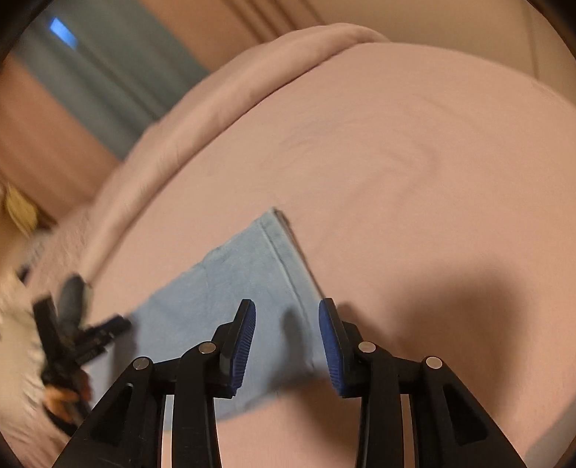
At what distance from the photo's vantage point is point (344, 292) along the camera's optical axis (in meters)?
0.147

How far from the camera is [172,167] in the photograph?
51.9cm

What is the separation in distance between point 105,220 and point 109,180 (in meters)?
0.815

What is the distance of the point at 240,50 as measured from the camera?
1.018 m

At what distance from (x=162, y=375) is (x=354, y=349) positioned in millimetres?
77

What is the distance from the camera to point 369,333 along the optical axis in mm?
123

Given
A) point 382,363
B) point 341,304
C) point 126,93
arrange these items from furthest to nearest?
point 126,93
point 341,304
point 382,363

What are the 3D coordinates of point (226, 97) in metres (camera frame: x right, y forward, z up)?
(-0.152, 0.477, 0.337)

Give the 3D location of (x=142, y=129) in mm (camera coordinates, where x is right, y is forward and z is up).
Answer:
(-872, 1074, 640)

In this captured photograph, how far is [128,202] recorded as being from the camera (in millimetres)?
518

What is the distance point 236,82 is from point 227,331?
577 mm

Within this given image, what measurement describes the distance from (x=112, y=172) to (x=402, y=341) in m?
1.678

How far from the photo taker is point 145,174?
0.516 metres

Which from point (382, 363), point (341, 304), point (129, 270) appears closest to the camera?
point (382, 363)

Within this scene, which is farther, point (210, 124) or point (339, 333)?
point (210, 124)

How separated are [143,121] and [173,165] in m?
0.922

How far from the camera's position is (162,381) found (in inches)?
2.48

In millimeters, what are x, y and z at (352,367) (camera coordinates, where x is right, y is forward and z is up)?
(24, 72, -49)

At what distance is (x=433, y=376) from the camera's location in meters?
0.057

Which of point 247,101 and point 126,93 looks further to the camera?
point 126,93

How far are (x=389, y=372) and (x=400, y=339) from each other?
0.058m

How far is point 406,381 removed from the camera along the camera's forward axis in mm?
62

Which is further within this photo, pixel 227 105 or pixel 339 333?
pixel 227 105
